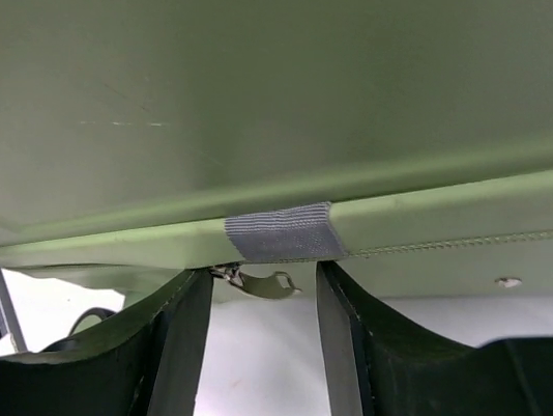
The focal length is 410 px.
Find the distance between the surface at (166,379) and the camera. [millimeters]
90
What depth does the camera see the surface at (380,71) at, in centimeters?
6.0
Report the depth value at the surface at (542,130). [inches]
2.6
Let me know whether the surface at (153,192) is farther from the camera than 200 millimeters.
No.
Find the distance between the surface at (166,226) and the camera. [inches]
4.6
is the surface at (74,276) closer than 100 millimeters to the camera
No.
